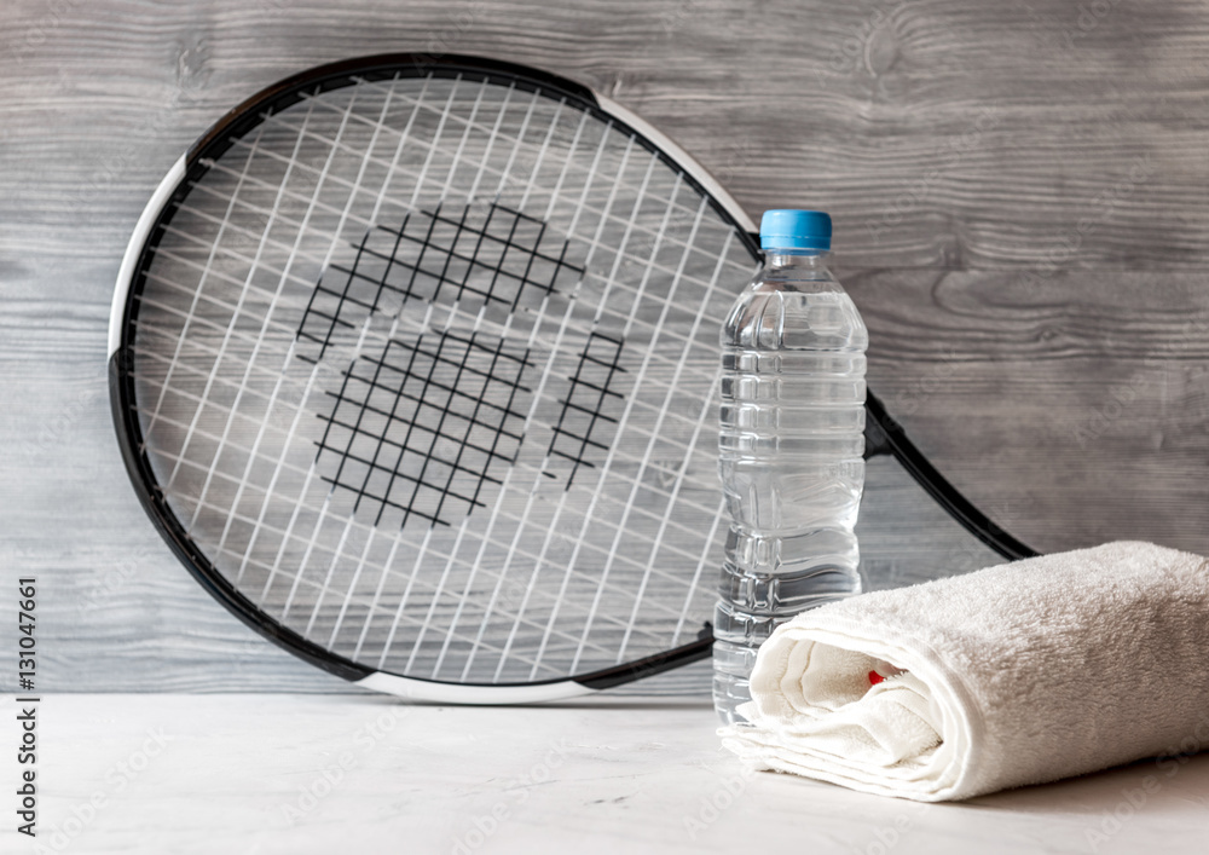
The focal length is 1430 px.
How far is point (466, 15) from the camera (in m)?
0.616
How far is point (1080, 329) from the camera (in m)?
0.628
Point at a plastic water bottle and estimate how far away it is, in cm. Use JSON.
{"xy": [786, 446], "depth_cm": 58.6}
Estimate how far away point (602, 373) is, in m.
0.619
